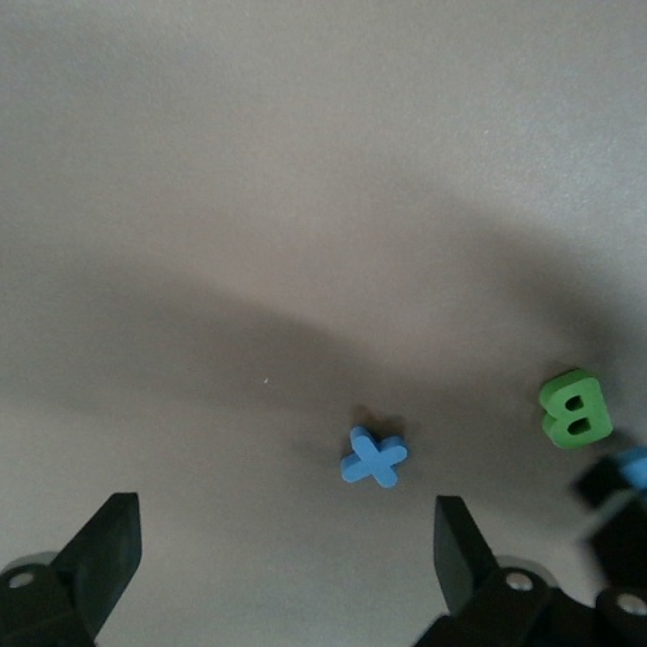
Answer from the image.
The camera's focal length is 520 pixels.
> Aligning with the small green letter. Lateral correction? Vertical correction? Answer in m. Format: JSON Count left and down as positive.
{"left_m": -0.120, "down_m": -0.018}
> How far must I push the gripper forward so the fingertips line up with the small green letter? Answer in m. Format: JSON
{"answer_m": 0.059}
